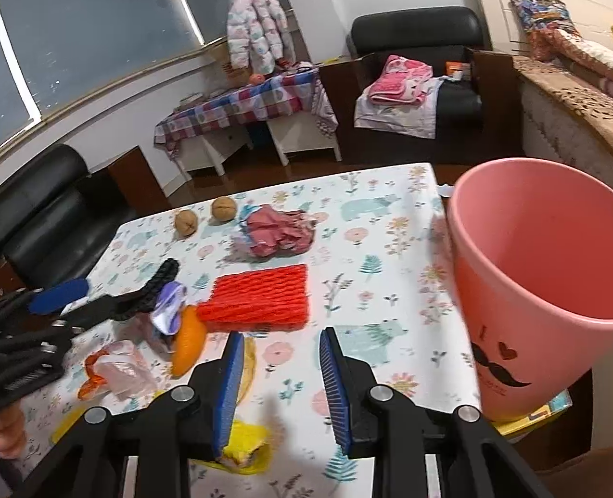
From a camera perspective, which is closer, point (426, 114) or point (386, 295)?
point (386, 295)

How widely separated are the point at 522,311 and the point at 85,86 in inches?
85.30

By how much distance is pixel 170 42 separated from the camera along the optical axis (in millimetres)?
1777

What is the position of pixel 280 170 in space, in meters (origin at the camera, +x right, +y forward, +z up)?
(-0.153, 1.747, 0.474)

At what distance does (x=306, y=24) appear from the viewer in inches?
61.88

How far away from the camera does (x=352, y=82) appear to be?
3.958ft

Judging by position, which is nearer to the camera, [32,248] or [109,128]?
[32,248]

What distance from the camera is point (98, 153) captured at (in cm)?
147.6

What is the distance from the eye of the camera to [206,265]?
0.324 metres

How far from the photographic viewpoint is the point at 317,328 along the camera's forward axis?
0.221 metres

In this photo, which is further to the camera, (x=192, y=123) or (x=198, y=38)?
(x=198, y=38)

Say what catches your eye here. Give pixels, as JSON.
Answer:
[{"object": "pink bin", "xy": [554, 282]}]

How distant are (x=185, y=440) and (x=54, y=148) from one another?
1.824 m

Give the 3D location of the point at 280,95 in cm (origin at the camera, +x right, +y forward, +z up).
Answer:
(-12.3, 140.2, 80.4)

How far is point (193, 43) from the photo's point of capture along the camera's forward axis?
1985 mm

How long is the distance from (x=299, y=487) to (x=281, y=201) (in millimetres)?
320

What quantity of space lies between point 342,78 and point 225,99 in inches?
28.44

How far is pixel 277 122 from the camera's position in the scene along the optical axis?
1581mm
